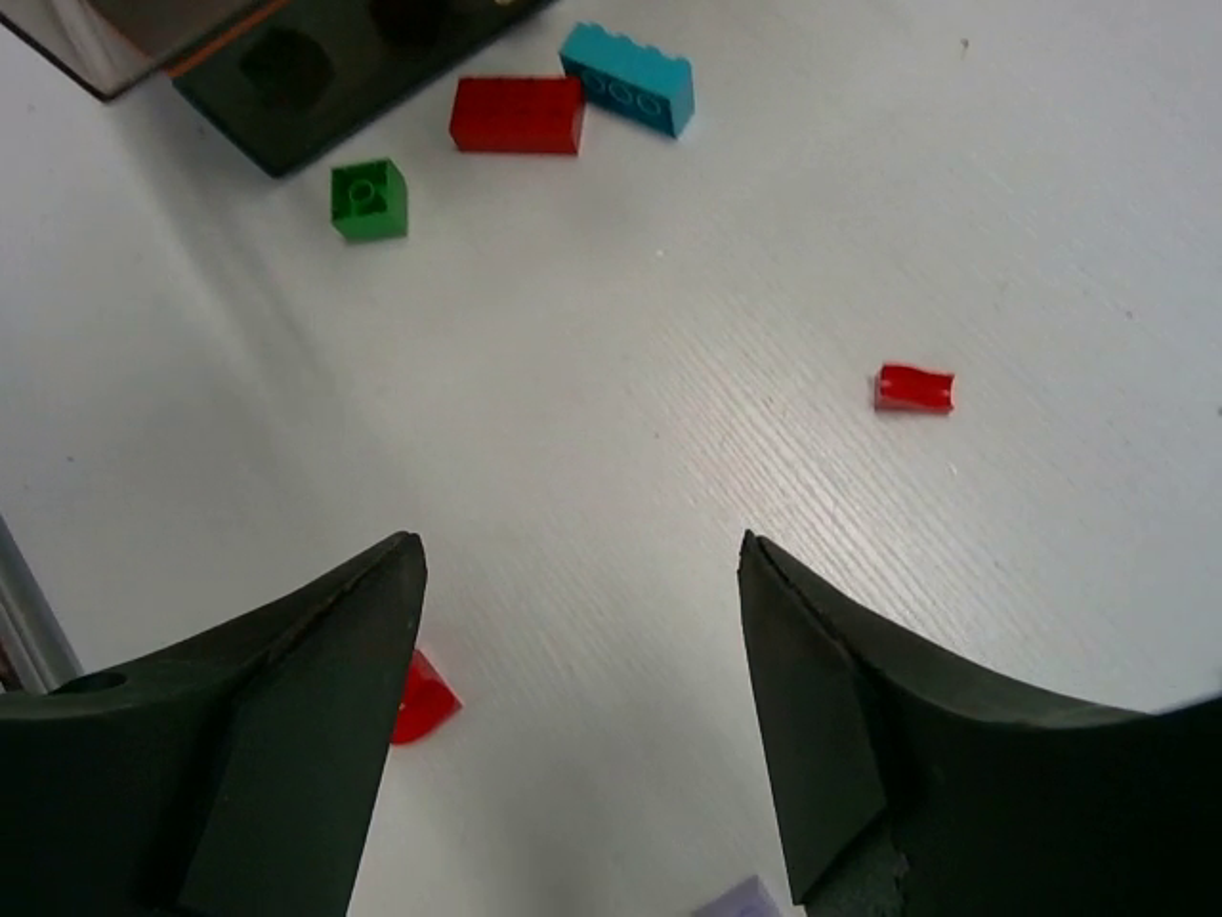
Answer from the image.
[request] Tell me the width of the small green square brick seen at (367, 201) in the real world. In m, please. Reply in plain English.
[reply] About 0.037 meters, judging by the image.
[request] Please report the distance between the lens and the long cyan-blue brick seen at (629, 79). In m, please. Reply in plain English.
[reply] That's 0.350 meters.
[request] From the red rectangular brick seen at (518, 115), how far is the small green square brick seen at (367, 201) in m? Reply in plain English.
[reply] Close to 0.086 meters.
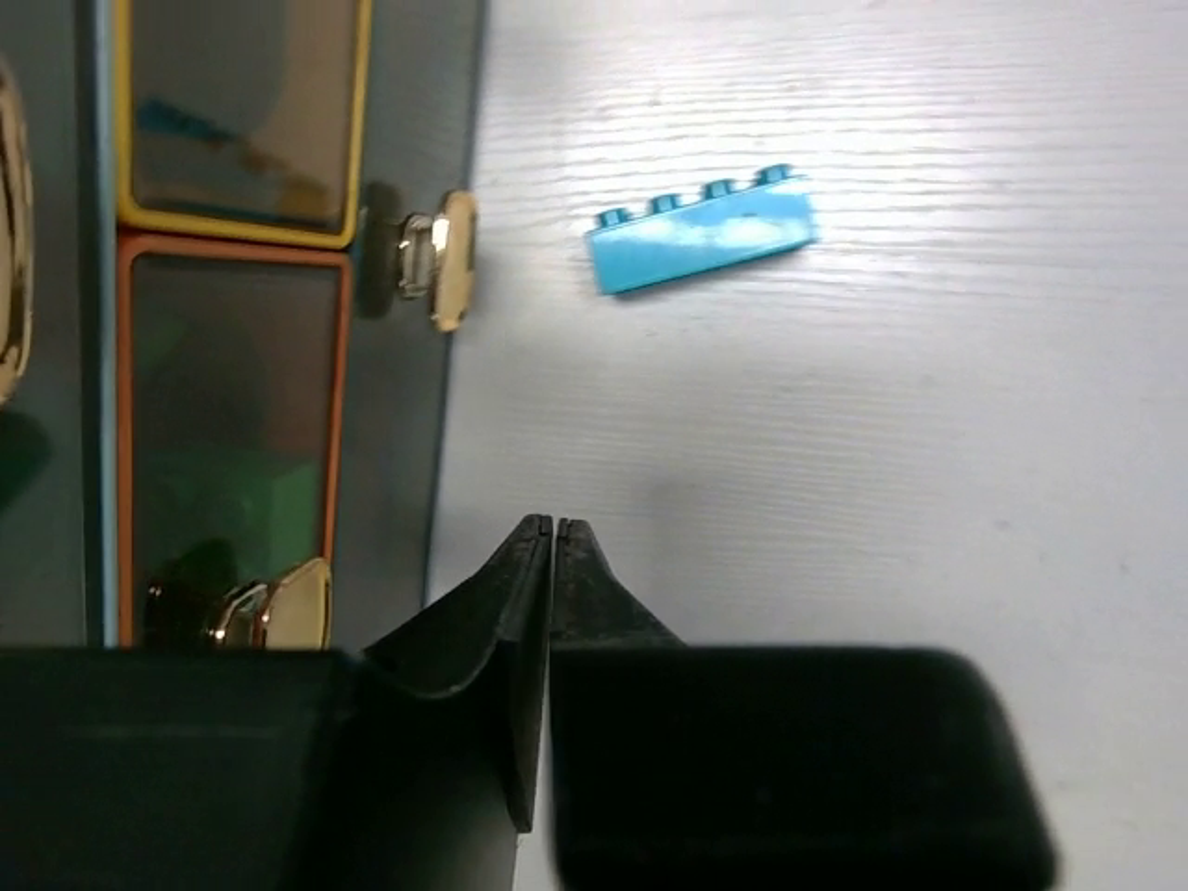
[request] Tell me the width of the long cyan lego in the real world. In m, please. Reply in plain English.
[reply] About 0.021 meters, judging by the image.
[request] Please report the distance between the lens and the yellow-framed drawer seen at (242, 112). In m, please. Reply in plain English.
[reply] That's 0.121 meters.
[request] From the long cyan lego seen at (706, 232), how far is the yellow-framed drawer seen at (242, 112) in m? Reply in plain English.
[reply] Close to 0.127 meters.
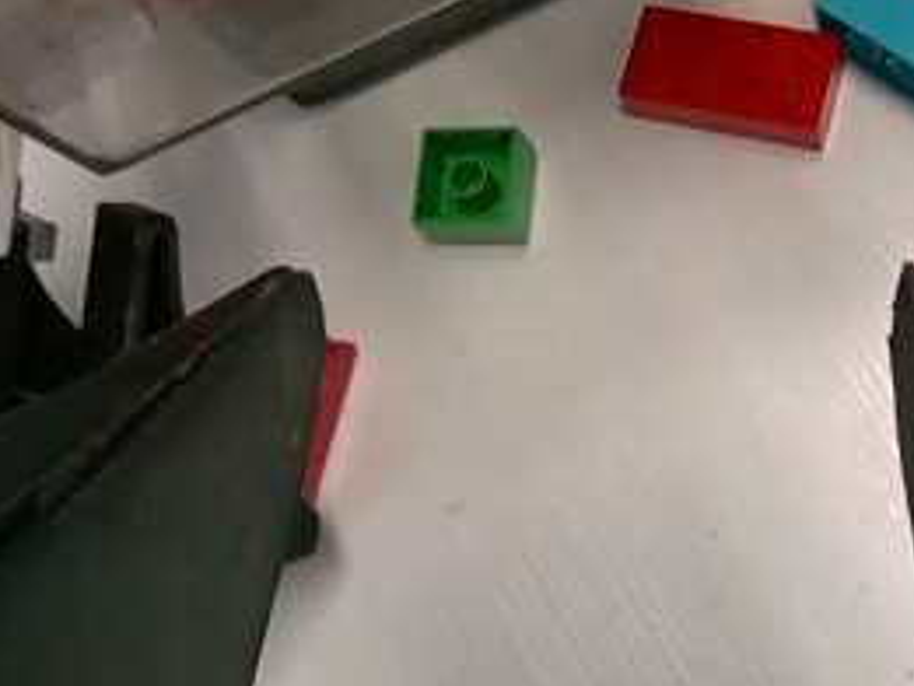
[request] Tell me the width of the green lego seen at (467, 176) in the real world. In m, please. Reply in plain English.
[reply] About 0.038 meters, judging by the image.
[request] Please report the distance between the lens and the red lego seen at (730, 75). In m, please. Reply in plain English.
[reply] That's 0.422 meters.
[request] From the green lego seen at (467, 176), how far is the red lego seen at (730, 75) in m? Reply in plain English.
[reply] Close to 0.088 meters.
